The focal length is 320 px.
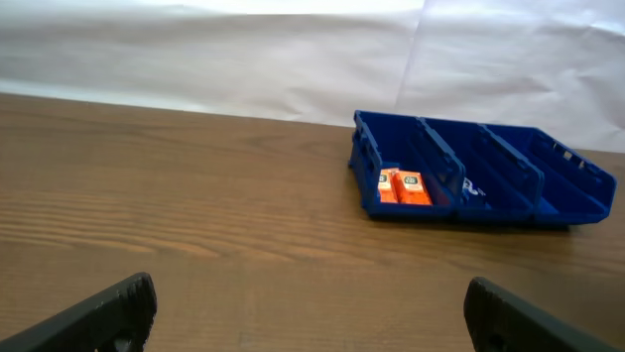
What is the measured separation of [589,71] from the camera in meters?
0.592

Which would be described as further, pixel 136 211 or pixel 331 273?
pixel 136 211

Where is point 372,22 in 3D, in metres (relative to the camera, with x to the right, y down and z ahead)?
(0.098, -0.251, 0.526)

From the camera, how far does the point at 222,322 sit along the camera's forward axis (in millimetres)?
258

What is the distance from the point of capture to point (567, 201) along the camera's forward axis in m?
0.441

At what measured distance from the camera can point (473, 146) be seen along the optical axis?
1.627 feet

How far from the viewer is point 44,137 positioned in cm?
45.8

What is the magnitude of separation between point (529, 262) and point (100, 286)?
1.439 ft

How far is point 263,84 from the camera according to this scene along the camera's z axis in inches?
22.67

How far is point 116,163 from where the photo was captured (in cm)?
42.7

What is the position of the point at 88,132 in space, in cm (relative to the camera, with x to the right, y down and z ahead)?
(-34.8, -6.8, 48.7)

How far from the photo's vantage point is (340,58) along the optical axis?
0.556m

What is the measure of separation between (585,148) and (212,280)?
2.560 ft

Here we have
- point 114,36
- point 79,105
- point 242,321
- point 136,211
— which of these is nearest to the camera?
point 242,321

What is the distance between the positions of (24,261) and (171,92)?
1.230ft

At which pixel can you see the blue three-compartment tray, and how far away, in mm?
(549, 201), 470 mm

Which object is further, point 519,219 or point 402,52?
point 402,52

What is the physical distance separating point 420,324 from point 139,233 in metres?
0.286
